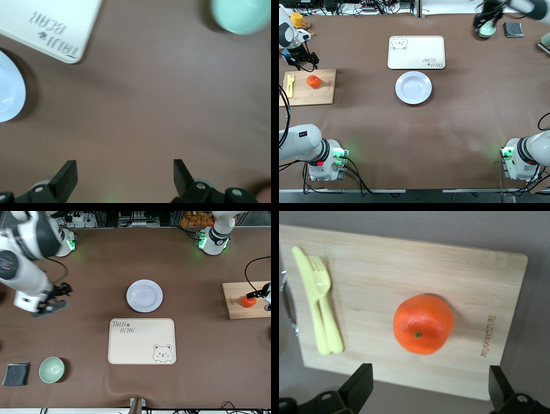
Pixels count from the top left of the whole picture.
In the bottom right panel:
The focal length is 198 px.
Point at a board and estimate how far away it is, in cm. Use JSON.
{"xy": [406, 264], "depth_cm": 25.7}
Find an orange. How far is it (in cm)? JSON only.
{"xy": [423, 324], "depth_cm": 22.7}
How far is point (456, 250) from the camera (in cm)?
24.4
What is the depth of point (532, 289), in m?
0.263
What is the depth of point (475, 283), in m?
0.255
